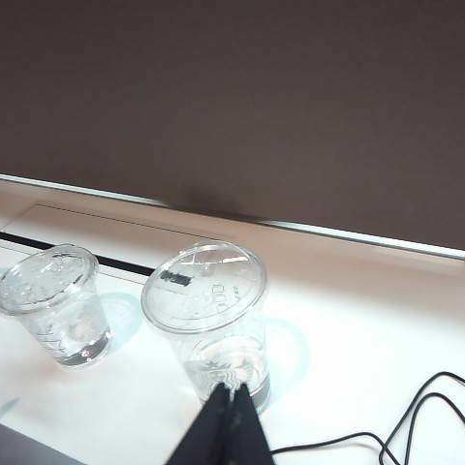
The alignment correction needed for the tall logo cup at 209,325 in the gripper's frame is 1.6 inches to the left and 5.2 inches down.
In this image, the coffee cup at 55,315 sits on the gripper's left.
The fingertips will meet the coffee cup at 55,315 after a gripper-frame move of 7.9 inches to the left, 7.9 inches down and 9.6 inches forward.
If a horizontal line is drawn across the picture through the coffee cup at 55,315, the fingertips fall below it.
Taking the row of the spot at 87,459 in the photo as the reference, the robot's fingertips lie above it.
